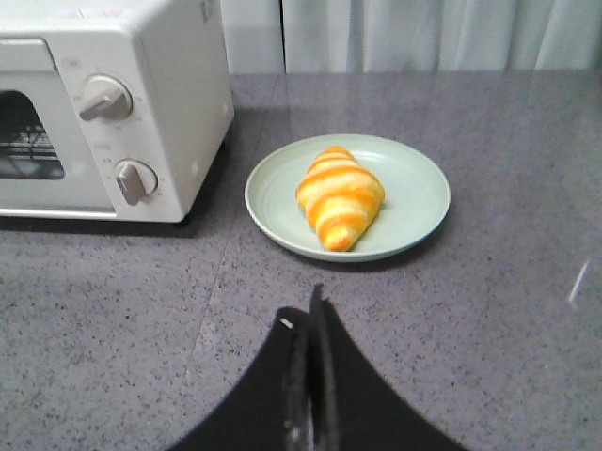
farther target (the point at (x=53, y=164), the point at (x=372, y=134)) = point at (x=372, y=134)
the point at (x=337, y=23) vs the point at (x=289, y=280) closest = point at (x=289, y=280)
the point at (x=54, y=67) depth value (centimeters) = 33.0
